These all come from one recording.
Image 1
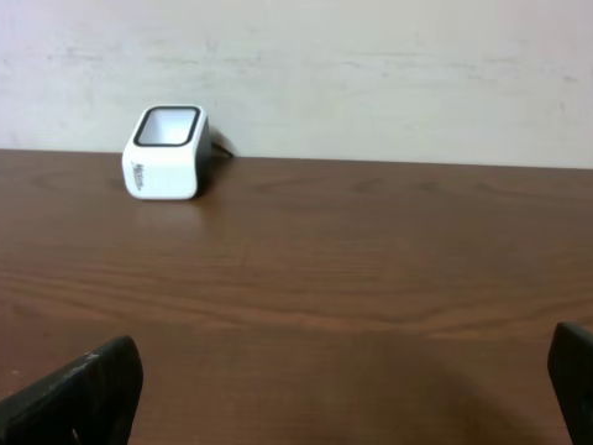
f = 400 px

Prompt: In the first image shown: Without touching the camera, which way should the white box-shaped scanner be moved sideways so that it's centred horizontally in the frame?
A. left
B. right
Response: B

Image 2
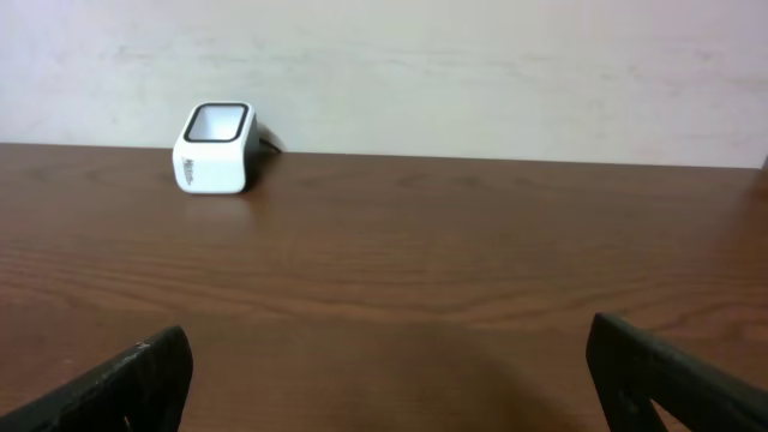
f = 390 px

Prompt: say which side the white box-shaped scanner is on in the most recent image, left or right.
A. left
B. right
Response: A

